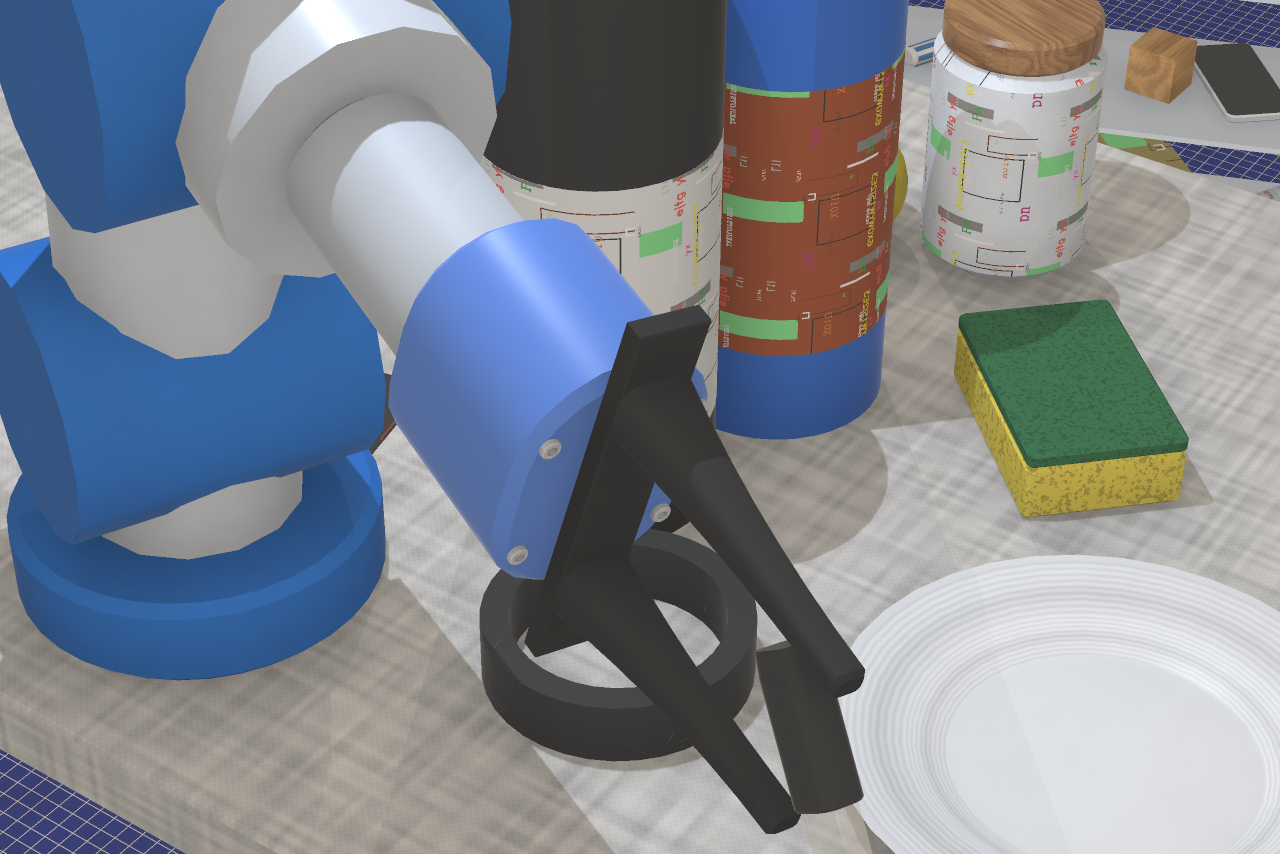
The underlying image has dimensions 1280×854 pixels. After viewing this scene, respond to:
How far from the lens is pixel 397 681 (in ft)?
2.994

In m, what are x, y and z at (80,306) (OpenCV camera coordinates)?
(-0.182, -0.039, 0.850)

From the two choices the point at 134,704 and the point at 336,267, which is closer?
the point at 336,267

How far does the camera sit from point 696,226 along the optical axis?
0.906 metres

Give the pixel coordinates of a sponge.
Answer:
[1069, 408]

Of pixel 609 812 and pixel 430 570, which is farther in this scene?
pixel 430 570

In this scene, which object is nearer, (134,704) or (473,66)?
(473,66)

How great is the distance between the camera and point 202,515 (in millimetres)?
901

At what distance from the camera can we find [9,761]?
205.0 centimetres

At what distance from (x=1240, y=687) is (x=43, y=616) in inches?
16.40

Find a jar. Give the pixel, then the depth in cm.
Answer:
(1013, 134), 106.7 cm

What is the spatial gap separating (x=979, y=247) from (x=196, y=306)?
0.388m

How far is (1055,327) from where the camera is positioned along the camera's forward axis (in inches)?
40.75

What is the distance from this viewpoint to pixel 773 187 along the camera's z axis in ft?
3.140

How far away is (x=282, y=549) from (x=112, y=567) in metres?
0.059

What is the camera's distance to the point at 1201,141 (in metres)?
2.506

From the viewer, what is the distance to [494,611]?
906 mm

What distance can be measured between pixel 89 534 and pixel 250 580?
2.26 inches

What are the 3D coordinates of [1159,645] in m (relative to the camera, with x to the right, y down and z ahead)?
(0.182, 0.077, 0.918)
